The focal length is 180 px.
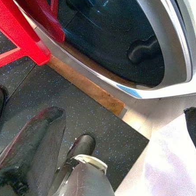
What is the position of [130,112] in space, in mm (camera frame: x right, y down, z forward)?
(146, 63, 809)

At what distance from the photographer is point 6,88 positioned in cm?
63.7

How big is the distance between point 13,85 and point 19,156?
648 millimetres

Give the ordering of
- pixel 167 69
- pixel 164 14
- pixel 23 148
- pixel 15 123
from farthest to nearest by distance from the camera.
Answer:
1. pixel 15 123
2. pixel 167 69
3. pixel 164 14
4. pixel 23 148

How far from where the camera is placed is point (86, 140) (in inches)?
24.41

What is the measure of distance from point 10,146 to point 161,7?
0.169 m

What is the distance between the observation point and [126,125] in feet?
2.149

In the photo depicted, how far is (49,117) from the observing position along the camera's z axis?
0.256ft

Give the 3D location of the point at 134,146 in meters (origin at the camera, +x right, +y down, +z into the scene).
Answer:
(0.134, 0.174, 0.655)

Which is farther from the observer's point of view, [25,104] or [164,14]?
[25,104]

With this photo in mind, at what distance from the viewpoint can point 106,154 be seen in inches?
25.61

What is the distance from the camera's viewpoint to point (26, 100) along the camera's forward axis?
25.18 inches

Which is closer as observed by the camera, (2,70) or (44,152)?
(44,152)

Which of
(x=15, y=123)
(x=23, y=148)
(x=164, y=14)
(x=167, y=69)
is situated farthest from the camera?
(x=15, y=123)

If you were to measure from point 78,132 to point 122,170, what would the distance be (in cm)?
21.0

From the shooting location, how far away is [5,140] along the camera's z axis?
63.1 centimetres

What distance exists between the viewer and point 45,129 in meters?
0.070

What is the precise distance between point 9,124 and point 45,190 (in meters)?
0.633

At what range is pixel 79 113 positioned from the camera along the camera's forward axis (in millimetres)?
649

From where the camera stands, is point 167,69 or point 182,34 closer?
point 182,34

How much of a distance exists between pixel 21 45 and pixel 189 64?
1.487 feet

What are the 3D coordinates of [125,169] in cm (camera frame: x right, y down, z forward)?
(9.8, 25.8, 65.3)
